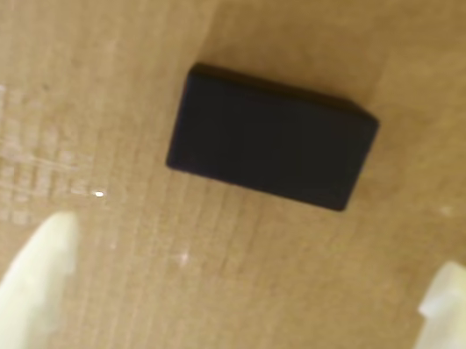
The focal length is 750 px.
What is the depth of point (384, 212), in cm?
15.9
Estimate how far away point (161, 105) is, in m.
0.152
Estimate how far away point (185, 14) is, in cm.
14.6
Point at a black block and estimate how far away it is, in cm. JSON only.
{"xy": [248, 131], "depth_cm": 13.6}
